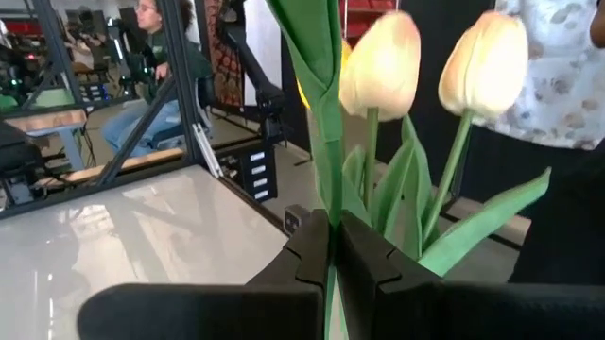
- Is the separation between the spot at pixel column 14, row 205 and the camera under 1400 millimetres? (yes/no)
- yes
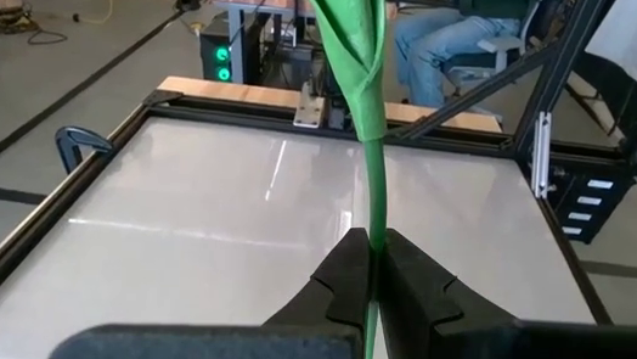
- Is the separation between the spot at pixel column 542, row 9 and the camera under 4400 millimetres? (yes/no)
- yes
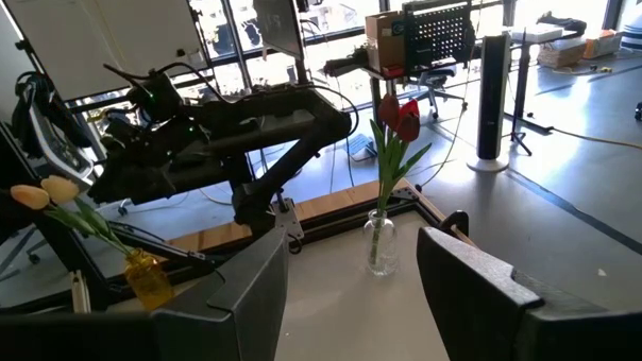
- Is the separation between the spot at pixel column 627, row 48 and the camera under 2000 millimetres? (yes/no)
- no
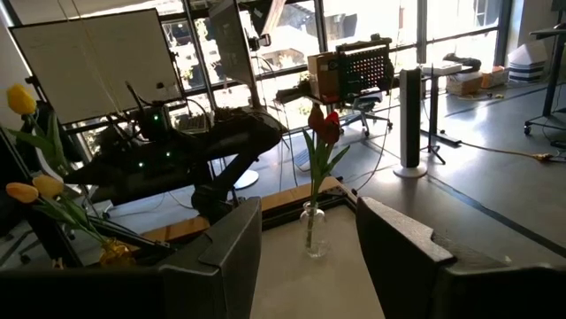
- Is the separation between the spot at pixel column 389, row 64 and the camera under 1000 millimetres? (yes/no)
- no
